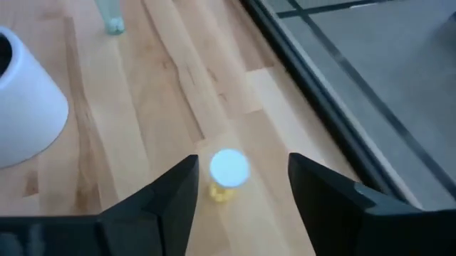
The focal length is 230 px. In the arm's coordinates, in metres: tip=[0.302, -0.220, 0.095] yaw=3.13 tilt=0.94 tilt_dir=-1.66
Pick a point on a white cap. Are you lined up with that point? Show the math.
White cap: at (229, 166)
Where the gripper would land if lowered vertically: (225, 215)
Error right in the image ≈ -0.004 m
Error up in the image ≈ 0.019 m
Image right, in the arm's axes = (cos(yaw), sin(yaw)) = (cos(3.13), sin(3.13)) = (-1.000, 0.012)
Image up, in the arm's axes = (-sin(yaw), cos(yaw)) = (-0.012, -1.000)
Move = error right × image right + error up × image up = -0.004 × (-1.000, 0.012) + 0.019 × (-0.012, -1.000) = (0.004, -0.019) m
New position = tip + move = (0.302, -0.220) + (0.004, -0.019) = (0.306, -0.239) m
Length of the move = √(0.004² + (-0.019)²) = 0.019 m
Lined up (within 0.02 m)? 0.019 < 0.02, so yes
